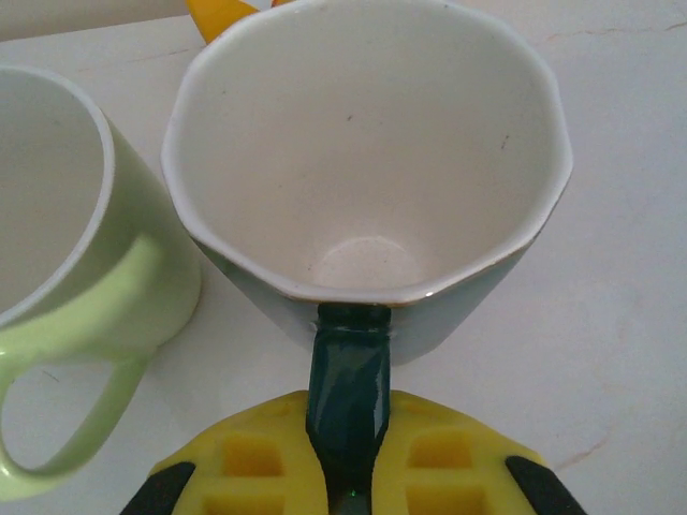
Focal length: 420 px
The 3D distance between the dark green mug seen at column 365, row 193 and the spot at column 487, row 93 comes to 6.2 cm.
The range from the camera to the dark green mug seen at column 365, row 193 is 15.4 cm.
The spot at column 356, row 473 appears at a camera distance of 6.5 cm.
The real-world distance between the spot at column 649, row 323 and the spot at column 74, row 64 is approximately 34.2 cm.
